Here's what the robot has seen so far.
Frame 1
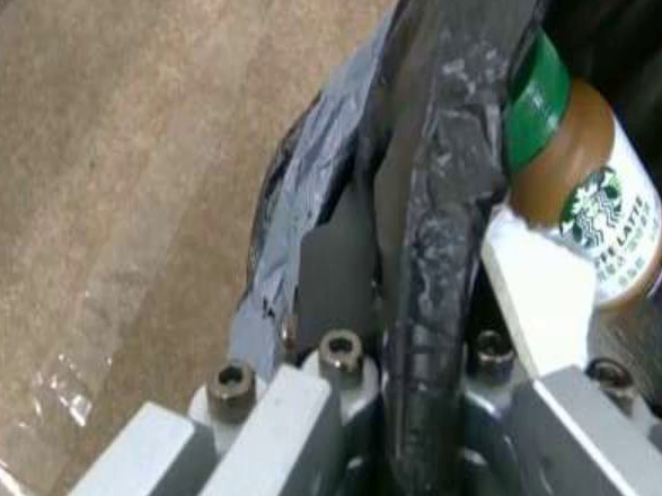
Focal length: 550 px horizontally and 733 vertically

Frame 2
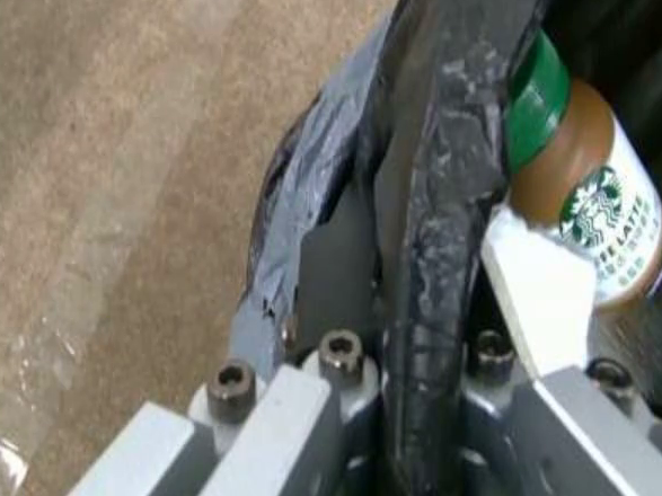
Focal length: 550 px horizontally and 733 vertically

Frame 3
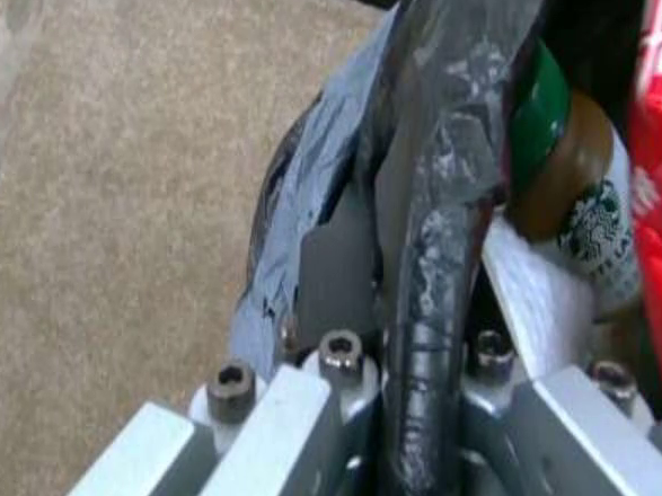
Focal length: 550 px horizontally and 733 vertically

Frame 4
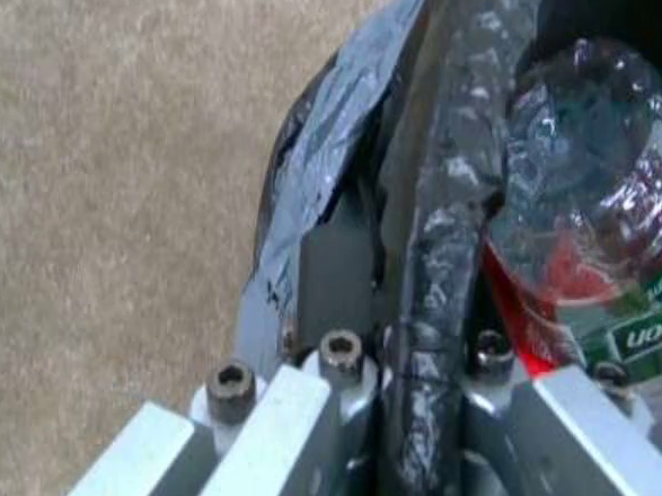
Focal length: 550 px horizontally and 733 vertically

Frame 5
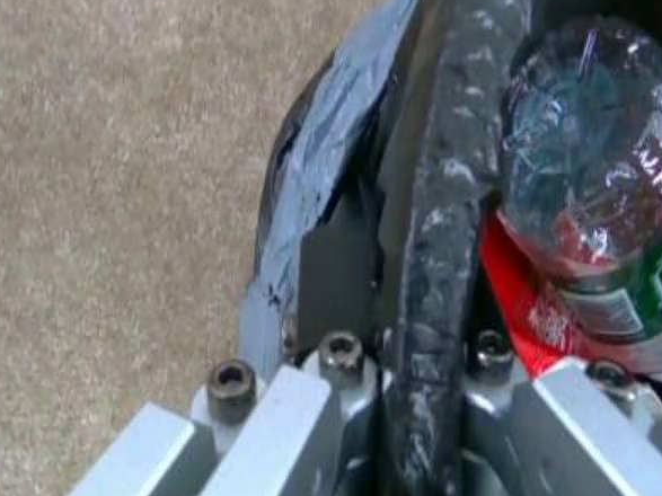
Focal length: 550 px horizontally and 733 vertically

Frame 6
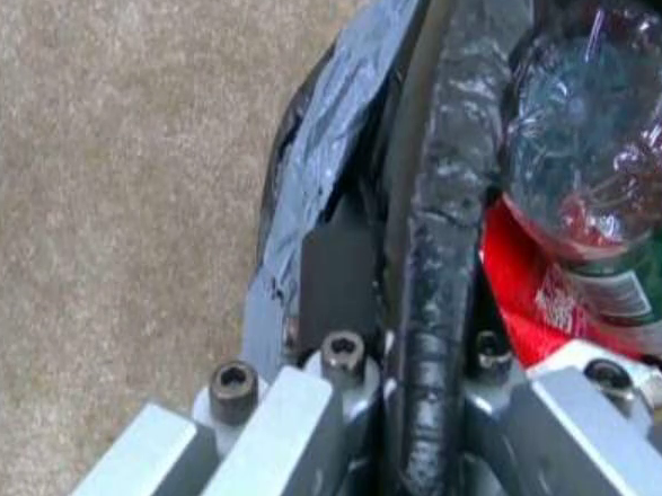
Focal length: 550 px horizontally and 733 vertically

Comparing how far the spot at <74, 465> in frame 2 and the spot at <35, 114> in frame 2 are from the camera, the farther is the spot at <35, 114> in frame 2.
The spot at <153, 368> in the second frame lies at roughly 0.433 meters from the camera.
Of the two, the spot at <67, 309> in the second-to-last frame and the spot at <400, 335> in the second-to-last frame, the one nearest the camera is the spot at <400, 335> in the second-to-last frame.
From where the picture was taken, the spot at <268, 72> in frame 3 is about 0.615 meters away.
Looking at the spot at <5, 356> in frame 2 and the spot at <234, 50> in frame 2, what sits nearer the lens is the spot at <5, 356> in frame 2.
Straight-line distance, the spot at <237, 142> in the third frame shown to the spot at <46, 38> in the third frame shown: 0.210 meters.
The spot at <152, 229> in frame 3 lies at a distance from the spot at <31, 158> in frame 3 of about 0.123 meters.
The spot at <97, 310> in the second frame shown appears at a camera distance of 0.437 meters.
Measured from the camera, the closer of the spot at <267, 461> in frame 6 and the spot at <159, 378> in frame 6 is the spot at <267, 461> in frame 6.
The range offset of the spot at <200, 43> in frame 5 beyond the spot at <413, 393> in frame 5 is 0.247 meters.
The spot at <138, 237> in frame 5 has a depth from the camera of 0.317 meters.
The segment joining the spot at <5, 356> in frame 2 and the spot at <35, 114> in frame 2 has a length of 0.162 meters.
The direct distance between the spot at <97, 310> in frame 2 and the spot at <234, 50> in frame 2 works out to 0.229 meters.
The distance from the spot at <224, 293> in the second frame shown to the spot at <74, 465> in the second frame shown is 0.145 meters.
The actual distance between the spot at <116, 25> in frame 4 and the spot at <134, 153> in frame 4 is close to 0.086 meters.
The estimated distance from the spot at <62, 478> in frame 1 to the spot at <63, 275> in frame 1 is 0.123 meters.
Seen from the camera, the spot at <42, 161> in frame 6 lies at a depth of 0.343 meters.
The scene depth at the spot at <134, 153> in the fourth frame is 0.439 meters.
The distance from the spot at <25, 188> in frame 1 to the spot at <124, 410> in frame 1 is 0.173 meters.
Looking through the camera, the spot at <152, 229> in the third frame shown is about 0.510 meters away.
